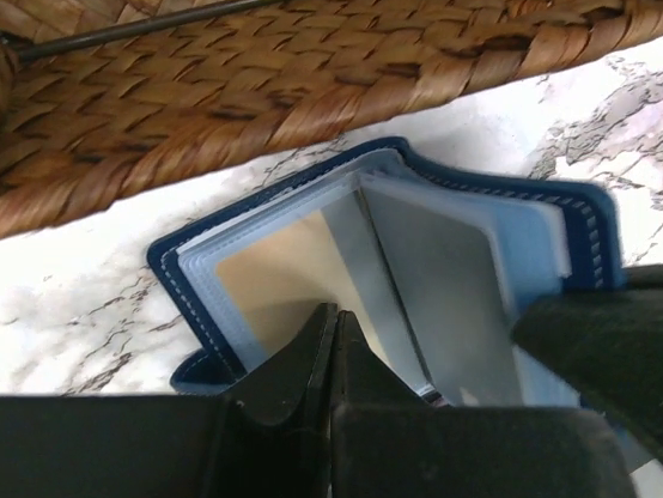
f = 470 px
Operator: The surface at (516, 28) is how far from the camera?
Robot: The surface at (516, 28) sits 75 millimeters from the camera.
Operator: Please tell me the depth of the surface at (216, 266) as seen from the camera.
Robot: Measured from the camera, the surface at (216, 266) is 143 millimeters away.
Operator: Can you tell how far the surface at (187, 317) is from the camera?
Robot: The distance from the camera to the surface at (187, 317) is 145 millimeters.
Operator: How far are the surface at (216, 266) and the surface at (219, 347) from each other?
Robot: The distance from the surface at (216, 266) to the surface at (219, 347) is 28 millimeters.
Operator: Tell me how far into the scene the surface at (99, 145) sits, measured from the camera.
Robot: Relative to the camera, the surface at (99, 145) sits at a depth of 64 millimeters.
